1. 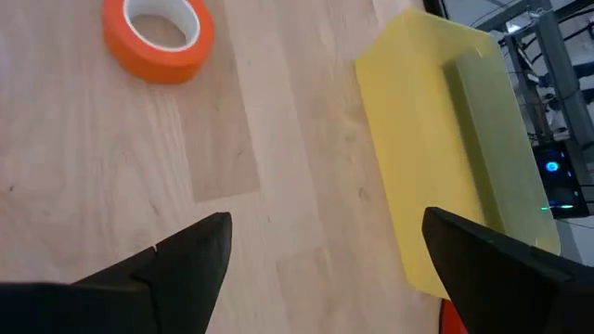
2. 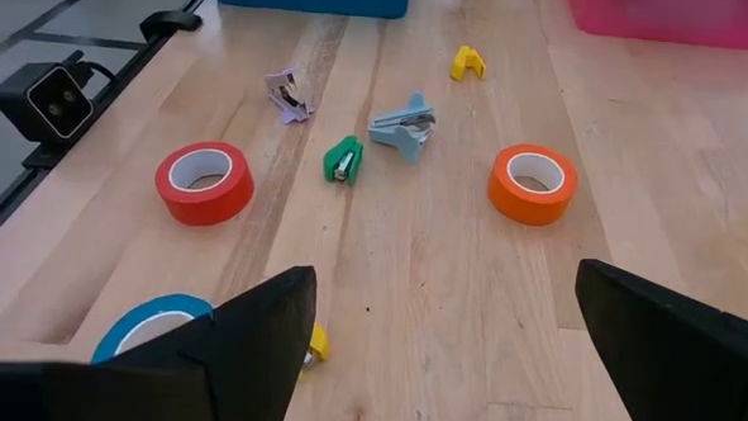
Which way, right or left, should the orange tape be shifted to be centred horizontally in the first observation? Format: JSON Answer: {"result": "right"}
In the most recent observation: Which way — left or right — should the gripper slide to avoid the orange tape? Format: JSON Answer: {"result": "left"}
